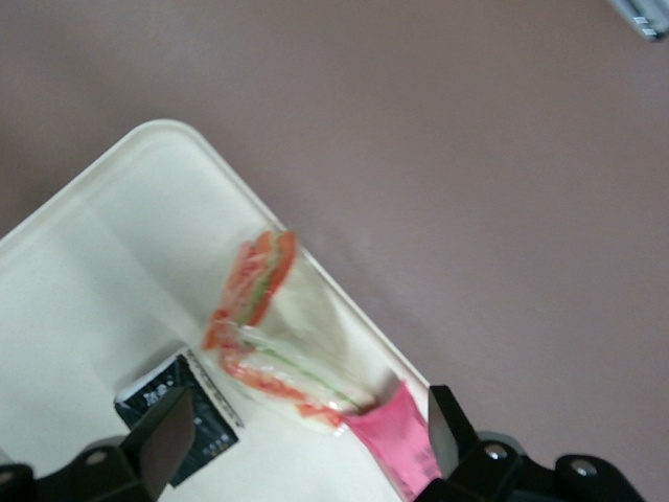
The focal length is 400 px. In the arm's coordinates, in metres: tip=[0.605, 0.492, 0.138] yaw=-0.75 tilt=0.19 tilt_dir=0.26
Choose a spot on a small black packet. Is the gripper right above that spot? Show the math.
Small black packet: at (214, 434)
Going straight down, the gripper lands at: (307, 331)
Error right in the picture: about -0.062 m
Error up in the picture: about -0.064 m
Picture right, in the arm's axes = (cos(yaw), sin(yaw)) = (cos(-0.75), sin(-0.75)) = (0.732, -0.682)
Picture up, in the arm's axes = (-sin(yaw), cos(yaw)) = (0.682, 0.732)
Move = error right * picture right + error up * picture up = -0.062 * (0.732, -0.682) + (-0.064) * (0.682, 0.732) = (-0.089, -0.005) m
New position = tip + move = (0.605, 0.492) + (-0.089, -0.005) = (0.516, 0.487) m
Distance to move = sqrt((-0.089)^2 + (-0.005)^2) = 0.089 m
Lined up (within 0.02 m)? 0.089 >= 0.02, so no
